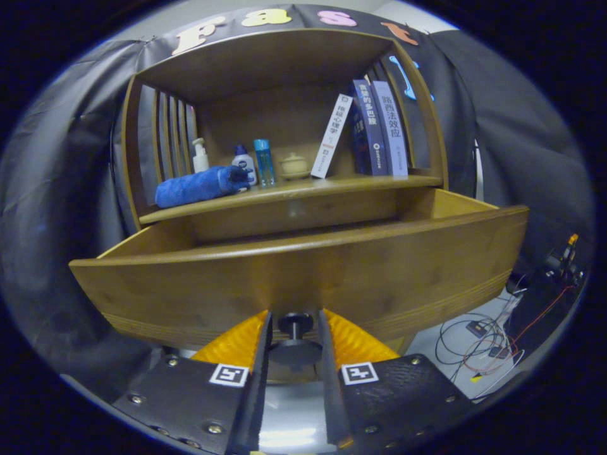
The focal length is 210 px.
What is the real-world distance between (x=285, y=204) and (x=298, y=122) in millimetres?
339

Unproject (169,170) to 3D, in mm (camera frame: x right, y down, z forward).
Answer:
(-306, -154, 390)

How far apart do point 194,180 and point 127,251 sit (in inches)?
7.21

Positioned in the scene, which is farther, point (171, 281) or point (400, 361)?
point (171, 281)

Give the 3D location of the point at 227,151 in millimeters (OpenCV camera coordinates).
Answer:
(-232, -272, 576)

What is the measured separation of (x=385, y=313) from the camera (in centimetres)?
15.2

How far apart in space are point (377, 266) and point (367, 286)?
0.065 feet

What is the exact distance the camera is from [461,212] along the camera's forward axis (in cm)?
23.1

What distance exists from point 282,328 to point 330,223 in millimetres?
336

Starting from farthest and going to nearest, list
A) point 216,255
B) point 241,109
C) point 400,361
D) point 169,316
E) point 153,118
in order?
1. point 241,109
2. point 153,118
3. point 169,316
4. point 216,255
5. point 400,361

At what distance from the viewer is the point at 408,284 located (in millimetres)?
142

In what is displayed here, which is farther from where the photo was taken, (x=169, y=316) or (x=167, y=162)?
(x=167, y=162)

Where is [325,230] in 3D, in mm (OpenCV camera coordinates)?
(46, 8, 433)

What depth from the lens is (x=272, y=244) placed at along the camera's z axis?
0.130 m

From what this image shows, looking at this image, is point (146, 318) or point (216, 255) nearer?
point (216, 255)

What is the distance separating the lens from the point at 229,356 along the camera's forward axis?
77 millimetres

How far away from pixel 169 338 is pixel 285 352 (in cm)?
14.8

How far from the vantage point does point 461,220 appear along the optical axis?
4.88 inches

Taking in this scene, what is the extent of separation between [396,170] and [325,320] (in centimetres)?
35.9

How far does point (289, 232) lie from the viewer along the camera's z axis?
1.469 ft

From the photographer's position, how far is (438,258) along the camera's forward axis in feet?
0.440

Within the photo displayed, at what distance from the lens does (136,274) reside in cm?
12.7

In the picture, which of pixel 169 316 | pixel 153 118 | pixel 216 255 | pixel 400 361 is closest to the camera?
pixel 400 361
